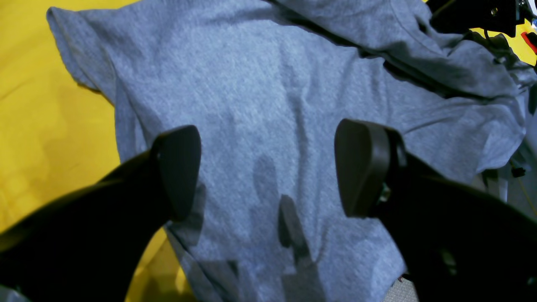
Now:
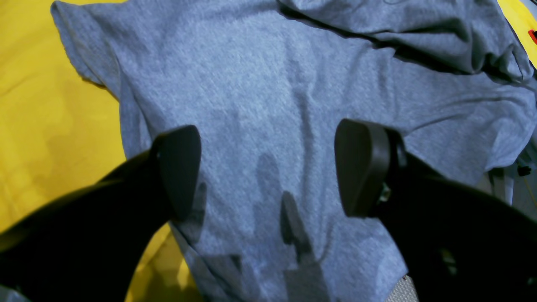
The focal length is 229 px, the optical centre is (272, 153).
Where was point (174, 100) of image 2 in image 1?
[170, 105]
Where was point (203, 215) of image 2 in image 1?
[200, 218]
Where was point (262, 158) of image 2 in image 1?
[258, 162]
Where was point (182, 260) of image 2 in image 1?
[178, 265]
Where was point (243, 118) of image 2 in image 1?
[238, 122]
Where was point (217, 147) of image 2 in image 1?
[213, 151]
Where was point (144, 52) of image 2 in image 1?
[139, 58]
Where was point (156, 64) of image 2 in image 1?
[151, 69]
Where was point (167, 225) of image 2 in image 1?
[163, 231]
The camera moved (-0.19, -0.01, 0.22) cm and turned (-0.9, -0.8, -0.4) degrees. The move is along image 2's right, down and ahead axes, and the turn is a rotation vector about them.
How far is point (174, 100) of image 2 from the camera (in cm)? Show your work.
In image 1: (170, 105)
Lens distortion: small
Without the rotation = (170, 105) rotated by (0.9, 0.8, 0.4) degrees = (174, 101)
Disparity in y = 101 − 100 = 1 px, too small to triangulate
Depth ≈ 21.9 cm
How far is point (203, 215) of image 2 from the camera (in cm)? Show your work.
In image 1: (200, 218)
Lens distortion: small
Without the rotation = (200, 218) rotated by (0.9, 0.8, 0.4) degrees = (203, 213)
Disparity in y = 213 − 215 = -2 px, too small to triangulate
Depth ≈ 19.8 cm
